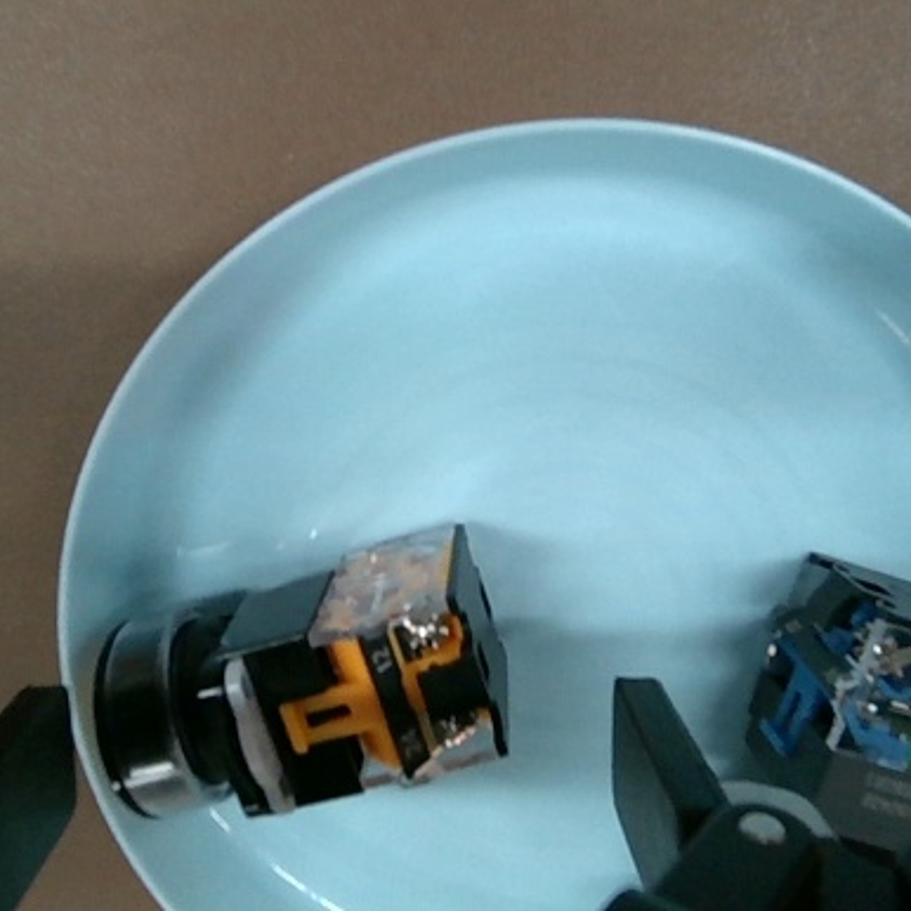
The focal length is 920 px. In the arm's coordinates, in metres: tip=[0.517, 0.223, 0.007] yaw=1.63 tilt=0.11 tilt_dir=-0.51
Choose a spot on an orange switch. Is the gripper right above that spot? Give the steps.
Orange switch: pixel (315, 704)
Where the gripper would land: (348, 700)
Gap right in the picture ≈ -0.002 m
Gap up in the picture ≈ 0.009 m
Picture right, in the arm's axes = (cos(yaw), sin(yaw)) = (cos(1.63), sin(1.63)) = (-0.059, 0.998)
Picture up, in the arm's axes = (-sin(yaw), cos(yaw)) = (-0.998, -0.059)
Move = gap right · picture right + gap up · picture up = -0.002 · (-0.059, 0.998) + 0.009 · (-0.998, -0.059) = (-0.009, -0.003) m
Goal = tip + move = (0.517, 0.223) + (-0.009, -0.003) = (0.508, 0.220) m
Distance to move = √((-0.009)² + (-0.003)²) = 0.009 m
Lined up (within 0.02 m)? 0.009 < 0.02, so yes
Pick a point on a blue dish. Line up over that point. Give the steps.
Blue dish: pixel (588, 248)
Where the gripper would land: (348, 700)
Gap right in the picture ≈ 0.044 m
Gap up in the picture ≈ 0.080 m
Picture right, in the arm's axes = (cos(yaw), sin(yaw)) = (cos(1.63), sin(1.63)) = (-0.059, 0.998)
Picture up, in the arm's axes = (-sin(yaw), cos(yaw)) = (-0.998, -0.059)
Move = gap right · picture right + gap up · picture up = 0.044 · (-0.059, 0.998) + 0.080 · (-0.998, -0.059) = (-0.082, 0.039) m
Goal = tip + move = (0.517, 0.223) + (-0.082, 0.039) = (0.435, 0.262) m
Distance to move = √((-0.082)² + 0.039²) = 0.091 m
Already lined up (within 0.02 m)? 0.091 ≥ 0.02, so no
